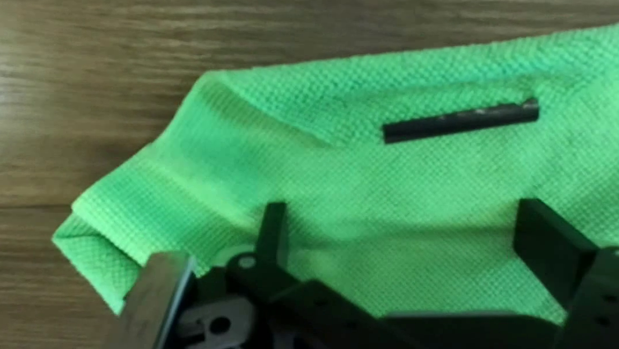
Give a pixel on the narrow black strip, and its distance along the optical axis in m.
(460, 120), 0.142m
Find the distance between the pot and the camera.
not in this picture
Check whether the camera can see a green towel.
yes
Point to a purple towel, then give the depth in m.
no purple towel visible
